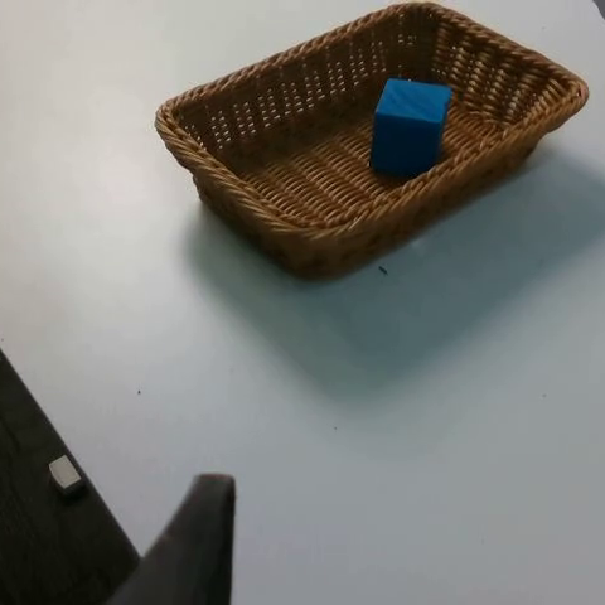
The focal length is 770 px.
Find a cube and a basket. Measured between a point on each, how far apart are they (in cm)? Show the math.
Cube: at (410, 124), depth ≈ 57.0 cm
Basket: at (368, 139), depth ≈ 64.2 cm
Difference in the image plane ≈ 2.2 cm
Depth difference = 64.2 − 57.0 = 7.2 cm
Distance = √(difference in the image plane² + depth difference²) = √(2.2² + 7.2²) = 7.5 cm
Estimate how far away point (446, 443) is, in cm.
45.0
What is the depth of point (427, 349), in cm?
49.8
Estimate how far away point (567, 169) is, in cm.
62.7
